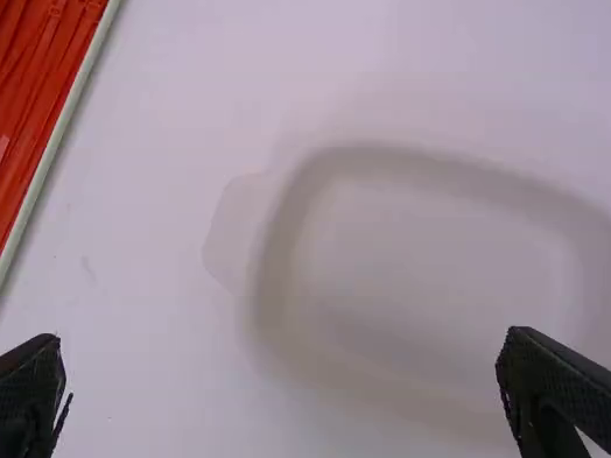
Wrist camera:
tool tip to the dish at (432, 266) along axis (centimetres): 14.6
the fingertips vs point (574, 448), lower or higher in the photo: higher
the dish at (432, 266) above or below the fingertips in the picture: above
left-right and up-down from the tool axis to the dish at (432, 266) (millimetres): right by 85, down by 81
